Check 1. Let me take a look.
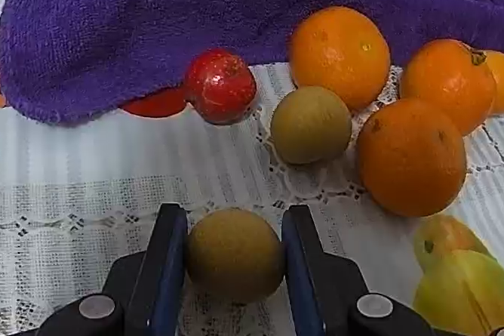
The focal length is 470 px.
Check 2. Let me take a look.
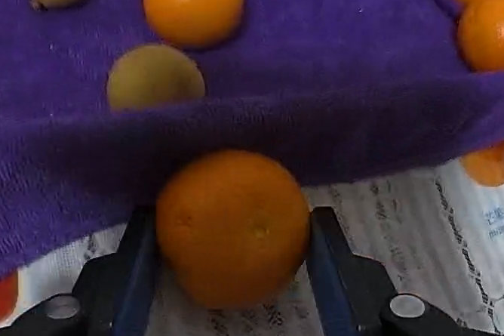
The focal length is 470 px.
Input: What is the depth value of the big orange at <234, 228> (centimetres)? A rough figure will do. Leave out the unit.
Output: 10
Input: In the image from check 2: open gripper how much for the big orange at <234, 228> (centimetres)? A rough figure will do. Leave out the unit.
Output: 4
